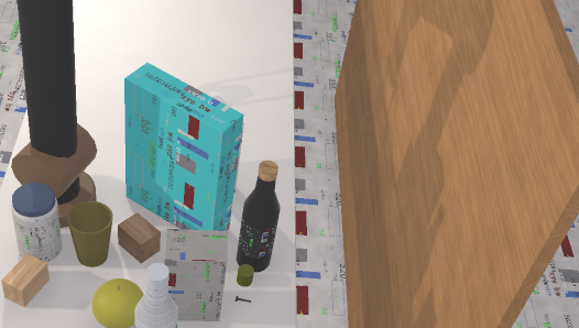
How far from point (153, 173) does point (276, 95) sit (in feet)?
1.437

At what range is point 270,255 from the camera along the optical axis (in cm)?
139.5

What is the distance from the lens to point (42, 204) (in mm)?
1278

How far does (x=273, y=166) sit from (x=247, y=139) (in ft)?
1.253

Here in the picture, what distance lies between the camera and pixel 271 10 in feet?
6.453

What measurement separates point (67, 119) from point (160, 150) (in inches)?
6.03

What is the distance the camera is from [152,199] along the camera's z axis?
1444mm

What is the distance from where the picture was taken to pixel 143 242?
1.353 meters

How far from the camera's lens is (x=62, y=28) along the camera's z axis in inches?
45.65

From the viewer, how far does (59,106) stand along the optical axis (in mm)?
1256

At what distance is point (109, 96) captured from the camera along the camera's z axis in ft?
5.481

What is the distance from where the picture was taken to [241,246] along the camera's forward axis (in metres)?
1.372

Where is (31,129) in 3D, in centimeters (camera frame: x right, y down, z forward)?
(-40.4, -5.4, 130.1)

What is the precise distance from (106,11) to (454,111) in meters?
0.890

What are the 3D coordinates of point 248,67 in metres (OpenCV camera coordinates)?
(-0.090, -0.212, 1.799)

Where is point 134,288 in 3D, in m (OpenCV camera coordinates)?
(-0.239, 0.194, 1.265)

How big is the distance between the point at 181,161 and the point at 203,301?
231 millimetres
